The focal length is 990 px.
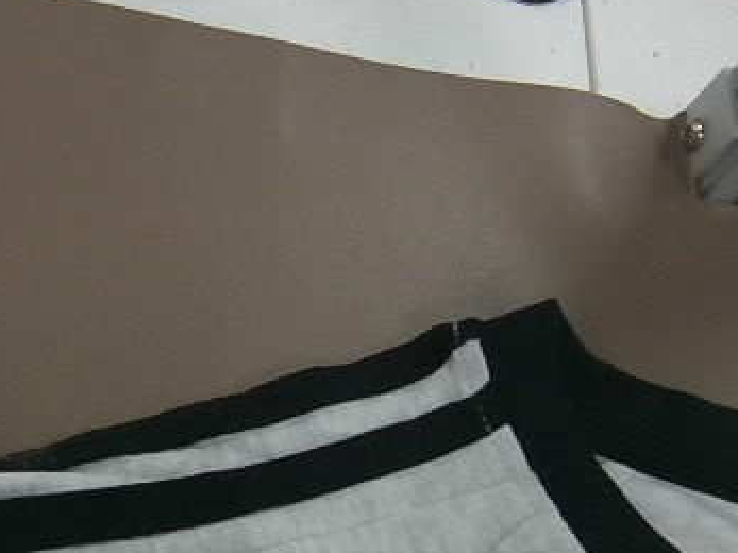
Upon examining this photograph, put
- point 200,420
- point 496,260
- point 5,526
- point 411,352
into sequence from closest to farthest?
point 5,526
point 200,420
point 411,352
point 496,260

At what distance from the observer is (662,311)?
0.949 ft

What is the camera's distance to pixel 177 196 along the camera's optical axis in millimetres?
260

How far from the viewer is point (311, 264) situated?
0.262 metres

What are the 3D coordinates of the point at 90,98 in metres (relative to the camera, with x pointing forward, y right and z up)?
(0.267, -0.075, 0.048)

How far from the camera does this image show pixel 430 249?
27.6cm

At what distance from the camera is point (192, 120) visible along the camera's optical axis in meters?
0.274

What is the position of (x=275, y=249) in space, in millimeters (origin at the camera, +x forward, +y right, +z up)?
(261, -25, 7)

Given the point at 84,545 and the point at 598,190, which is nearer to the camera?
the point at 84,545

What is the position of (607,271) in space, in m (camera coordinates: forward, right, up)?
(0.291, 0.068, 0.001)

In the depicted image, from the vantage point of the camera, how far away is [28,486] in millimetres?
208

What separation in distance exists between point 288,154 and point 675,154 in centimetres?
12.4

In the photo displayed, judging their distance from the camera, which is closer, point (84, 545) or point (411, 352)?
point (84, 545)

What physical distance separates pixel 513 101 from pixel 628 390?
0.097 m

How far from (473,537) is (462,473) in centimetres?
1.6

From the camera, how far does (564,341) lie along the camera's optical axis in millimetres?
264

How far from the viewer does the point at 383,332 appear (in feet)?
0.849

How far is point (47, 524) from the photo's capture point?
206mm

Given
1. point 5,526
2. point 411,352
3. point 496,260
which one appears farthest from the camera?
point 496,260

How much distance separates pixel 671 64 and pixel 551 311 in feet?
0.945

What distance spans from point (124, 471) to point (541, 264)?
13.2cm

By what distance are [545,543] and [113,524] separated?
0.343ft

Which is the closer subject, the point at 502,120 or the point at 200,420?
the point at 200,420
